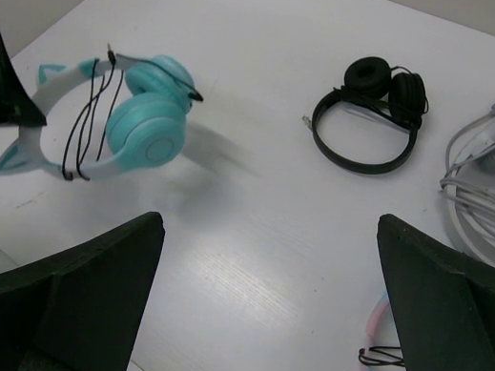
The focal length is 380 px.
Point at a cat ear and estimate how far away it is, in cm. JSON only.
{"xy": [14, 161], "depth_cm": 40.3}
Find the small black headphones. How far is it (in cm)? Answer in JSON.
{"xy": [368, 81], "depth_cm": 52.6}
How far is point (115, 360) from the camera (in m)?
0.109
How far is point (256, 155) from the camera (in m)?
0.539
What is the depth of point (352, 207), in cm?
49.1
